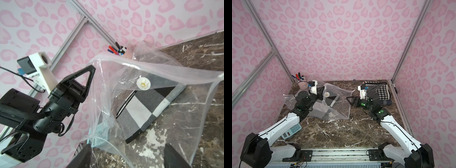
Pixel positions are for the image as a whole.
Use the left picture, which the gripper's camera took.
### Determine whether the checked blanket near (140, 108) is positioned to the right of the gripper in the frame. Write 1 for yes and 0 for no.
1

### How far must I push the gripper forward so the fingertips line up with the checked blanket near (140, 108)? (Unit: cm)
Counting only the direction the gripper points, the checked blanket near (140, 108) is ahead of the jaw tips by 31.4 cm.

